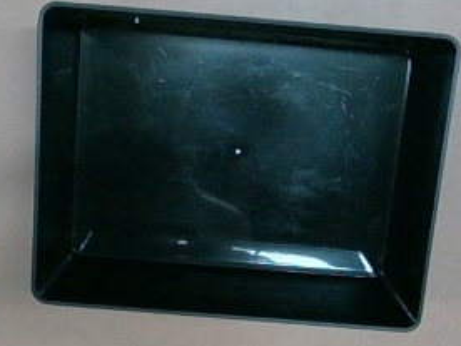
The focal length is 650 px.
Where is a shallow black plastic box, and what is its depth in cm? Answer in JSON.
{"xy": [241, 169], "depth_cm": 60.7}
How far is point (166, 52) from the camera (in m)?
0.59
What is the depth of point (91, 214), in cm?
61.6
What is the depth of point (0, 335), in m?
0.64
